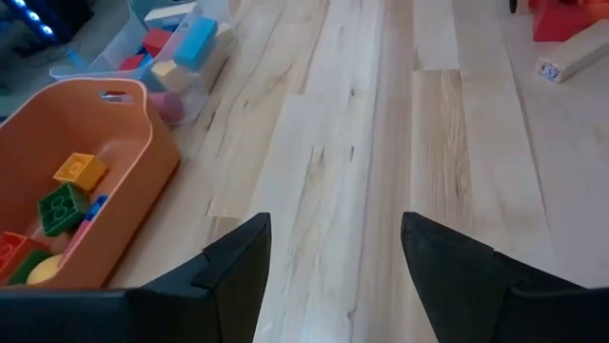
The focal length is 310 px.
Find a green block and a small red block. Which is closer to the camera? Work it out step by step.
Green block: pixel (64, 205), depth ≈ 28.3 cm
Small red block: pixel (157, 37), depth ≈ 36.7 cm
Depths: 28.3 < 36.7
Answer: green block
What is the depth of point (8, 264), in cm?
25.6
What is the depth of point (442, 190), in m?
0.233
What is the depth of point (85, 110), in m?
0.317
